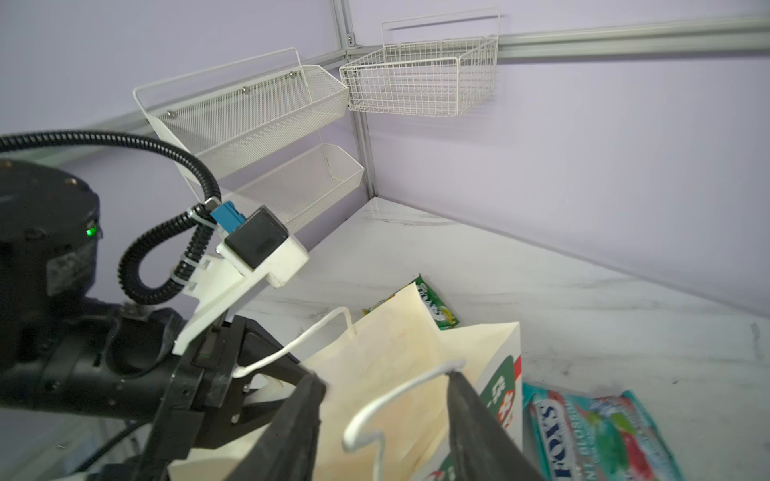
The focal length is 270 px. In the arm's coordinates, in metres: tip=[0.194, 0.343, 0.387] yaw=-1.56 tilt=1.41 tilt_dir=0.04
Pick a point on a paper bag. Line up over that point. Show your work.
Paper bag: pixel (397, 346)
Spot straight below the gripper: below the picture
Gap right in the picture ~ -0.003 m
Gap up in the picture ~ 0.090 m
Picture right, in the arm's axes = (cos(yaw), sin(yaw)) = (cos(-1.56), sin(-1.56)) = (0.011, -1.000)
Picture up, in the arm's axes = (-sin(yaw), cos(yaw)) = (1.000, 0.011)
Move = gap right * picture right + gap up * picture up = -0.003 * (0.011, -1.000) + 0.090 * (1.000, 0.011) = (0.090, 0.004) m
New position = tip + move = (0.194, 0.343) + (0.090, 0.004) = (0.284, 0.347) m
Length of the move = sqrt(0.090**2 + 0.004**2) = 0.090 m
Lined up before moving (within 0.02 m)? 0.090 >= 0.02, so no
